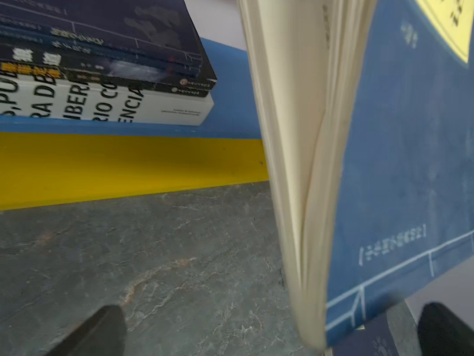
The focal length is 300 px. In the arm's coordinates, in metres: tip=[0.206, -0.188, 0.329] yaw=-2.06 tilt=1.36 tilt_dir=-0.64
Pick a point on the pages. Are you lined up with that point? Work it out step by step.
Pages: at (276, 75)
Where the gripper would land if lowered straight down: (263, 326)
Offset right in the picture ~ -0.033 m (measured parallel to the ground, though from here the point appears right of the landing spot)
Offset up in the picture ~ 0.038 m
Picture right, in the arm's axes = (cos(yaw), sin(yaw)) = (cos(-2.06), sin(-2.06)) = (-0.470, -0.883)
Picture up, in the arm's axes = (-sin(yaw), cos(yaw)) = (0.883, -0.470)
Move = offset right * picture right + offset up * picture up = -0.033 * (-0.470, -0.883) + 0.038 * (0.883, -0.470) = (0.049, 0.011) m
Goal = tip + move = (0.206, -0.188) + (0.049, 0.011) = (0.255, -0.177) m
Length of the move = sqrt(0.049**2 + 0.011**2) = 0.050 m
Lined up (within 0.02 m)? 0.050 >= 0.02, so no
